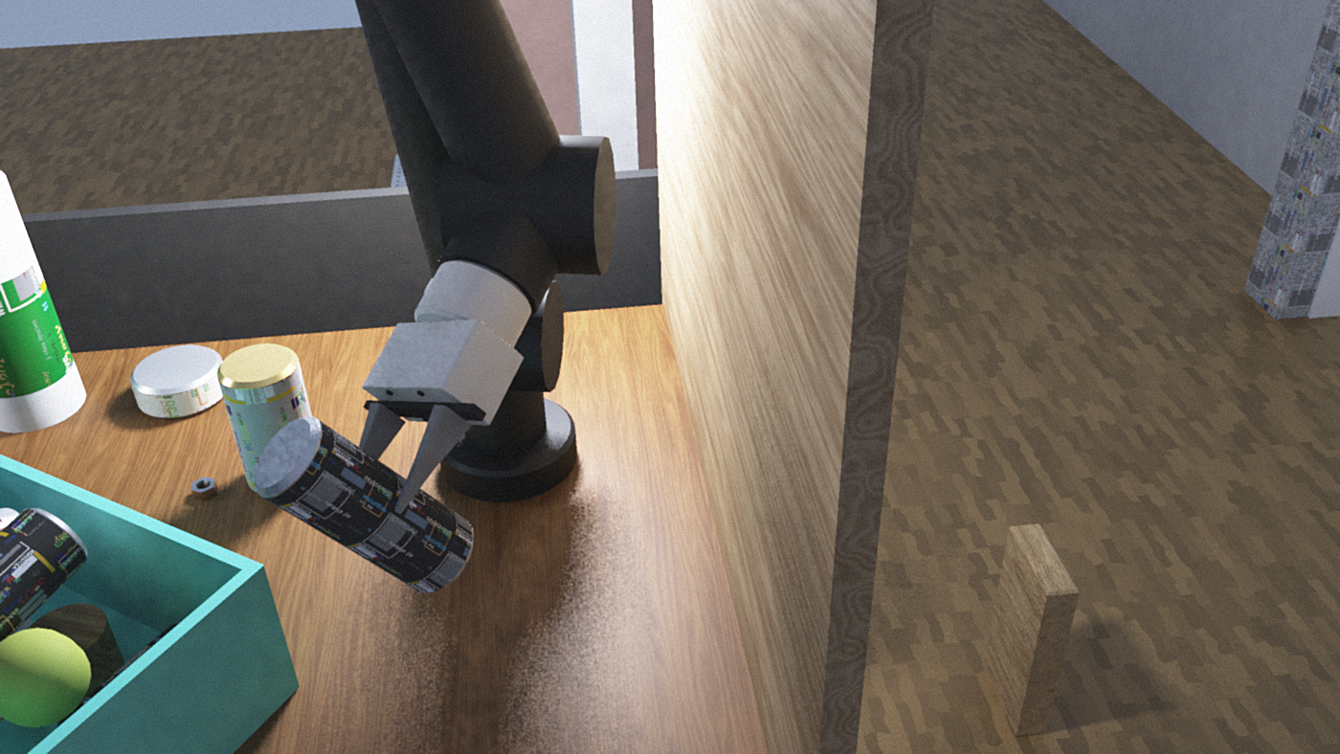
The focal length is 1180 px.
Operator: Let me know the depth of the nut at column 204, row 489.
1) 40 inches
2) 77 inches
3) 146 inches
4) 21 inches
Robot: 1) 40 inches
Operator: Let me know the depth of the can at column 362, row 505.
1) 113 inches
2) 70 inches
3) 43 inches
4) 27 inches
Robot: 4) 27 inches
Operator: Let me know the depth of the point at column 542, row 69.
1) 58 inches
2) 114 inches
Robot: 2) 114 inches
Operator: Let me know the depth of the point at column 26, row 647.
1) 14 inches
2) 29 inches
3) 59 inches
Robot: 2) 29 inches
Operator: Let me know the depth of the point at column 1030, row 498.
1) 145 inches
2) 96 inches
Robot: 2) 96 inches
Operator: Let me know the depth of the point at column 205, row 543.
1) 32 inches
2) 15 inches
3) 69 inches
4) 7 inches
Robot: 1) 32 inches
Operator: Would the point at column 251, row 734 be farther from the viewpoint than the point at column 100, row 491?
1) No
2) Yes
Robot: 1) No
Operator: Depth reading at the point at column 98, row 623?
1) 17 inches
2) 5 inches
3) 33 inches
4) 9 inches
Robot: 3) 33 inches
